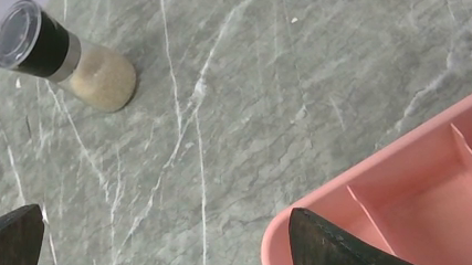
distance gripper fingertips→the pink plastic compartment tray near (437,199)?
approx 0.214 metres
